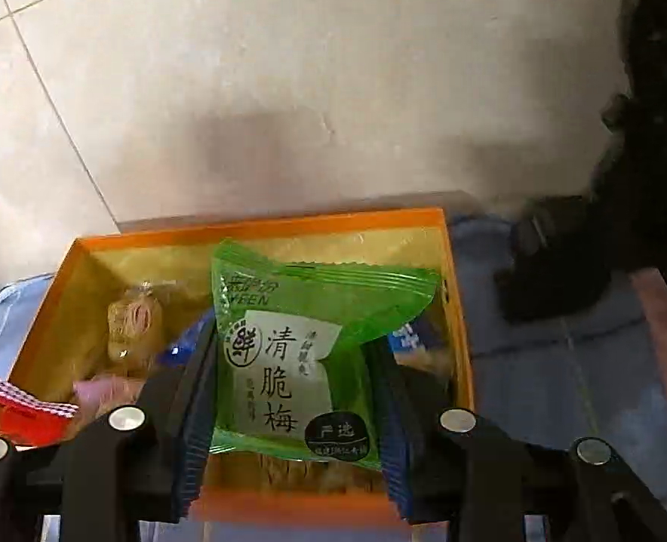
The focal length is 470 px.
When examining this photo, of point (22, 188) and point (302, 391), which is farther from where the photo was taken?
point (22, 188)

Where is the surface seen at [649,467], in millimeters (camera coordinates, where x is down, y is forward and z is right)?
(165, 284, 254)

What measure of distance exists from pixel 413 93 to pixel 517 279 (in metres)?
0.174

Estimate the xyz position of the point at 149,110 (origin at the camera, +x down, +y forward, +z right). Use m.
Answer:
(-0.130, 0.344, -0.152)

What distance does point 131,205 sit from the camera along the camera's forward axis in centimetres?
42.7

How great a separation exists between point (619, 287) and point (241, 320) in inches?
16.02

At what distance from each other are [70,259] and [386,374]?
0.369 m

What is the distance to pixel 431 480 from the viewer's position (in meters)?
0.073

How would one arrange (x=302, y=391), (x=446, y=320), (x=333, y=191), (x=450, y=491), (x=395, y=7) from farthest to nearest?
(x=333, y=191), (x=446, y=320), (x=395, y=7), (x=302, y=391), (x=450, y=491)

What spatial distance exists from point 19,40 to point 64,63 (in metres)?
0.049

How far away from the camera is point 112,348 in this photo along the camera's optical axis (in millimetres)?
369

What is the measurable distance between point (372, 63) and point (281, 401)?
27.8cm

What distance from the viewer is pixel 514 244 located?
0.355 m

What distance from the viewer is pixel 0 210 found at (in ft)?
1.447

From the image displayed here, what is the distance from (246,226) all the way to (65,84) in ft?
0.660

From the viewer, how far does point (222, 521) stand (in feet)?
1.022

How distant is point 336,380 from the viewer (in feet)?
0.337

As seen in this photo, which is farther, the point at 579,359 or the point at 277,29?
the point at 579,359

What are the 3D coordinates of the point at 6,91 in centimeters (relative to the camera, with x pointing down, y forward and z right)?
(-15.6, 32.2, -29.8)

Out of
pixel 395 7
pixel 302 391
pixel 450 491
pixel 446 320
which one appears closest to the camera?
pixel 450 491

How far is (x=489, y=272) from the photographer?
0.418 m

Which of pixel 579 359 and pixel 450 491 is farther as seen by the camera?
pixel 579 359

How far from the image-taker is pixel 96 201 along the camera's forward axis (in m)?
0.425
